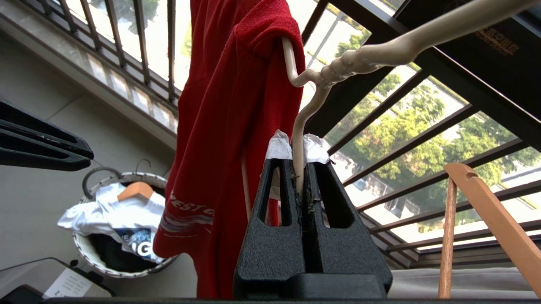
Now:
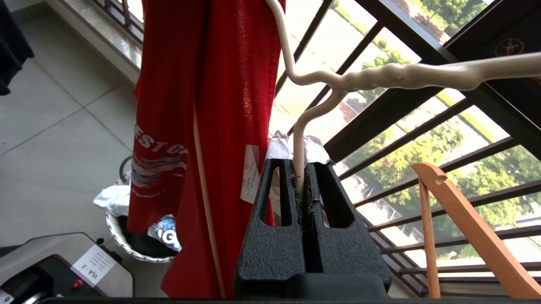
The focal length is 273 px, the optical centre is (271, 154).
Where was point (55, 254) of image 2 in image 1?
[24, 284]
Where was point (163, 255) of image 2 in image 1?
[141, 268]
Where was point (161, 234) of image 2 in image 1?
[136, 247]
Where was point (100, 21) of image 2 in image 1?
[44, 30]
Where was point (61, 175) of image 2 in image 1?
[26, 199]
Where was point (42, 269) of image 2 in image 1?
[12, 302]
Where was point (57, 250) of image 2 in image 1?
[26, 280]
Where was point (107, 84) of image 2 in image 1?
[65, 97]
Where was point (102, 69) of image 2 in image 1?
[57, 79]
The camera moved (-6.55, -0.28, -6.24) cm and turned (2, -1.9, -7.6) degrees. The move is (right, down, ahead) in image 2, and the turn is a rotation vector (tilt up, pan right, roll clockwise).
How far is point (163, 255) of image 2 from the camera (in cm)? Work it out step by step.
Match in image 1: (141, 268)
Lens distortion: small
With the camera's turn undone = (141, 268) rotated by (-2, 1.9, 7.6) degrees = (136, 260)
Shift in x = 136 - 163 = -27 px
Pixels from centre = 136 - 271 = -135 px
Depth = (focal length * move right - pixels from centre * move ahead) / shift = (273 * (-6.55) - (-135) * (-6.24)) / (-27) = (-1788.15 - 842.4) / (-27) = -2630.55 / (-27) = 97.4 cm
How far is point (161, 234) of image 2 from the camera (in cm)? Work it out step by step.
Match in image 1: (136, 247)
Lens distortion: small
With the camera's turn undone = (136, 247) rotated by (-2, 1.9, 7.6) degrees = (134, 238)
Shift in x = 134 - 161 = -27 px
Pixels from centre = 134 - 271 = -137 px
Depth = (focal length * move right - pixels from centre * move ahead) / shift = (273 * (-6.55) - (-137) * (-6.24)) / (-27) = (-1788.15 - 854.88) / (-27) = -2643.03 / (-27) = 97.9 cm
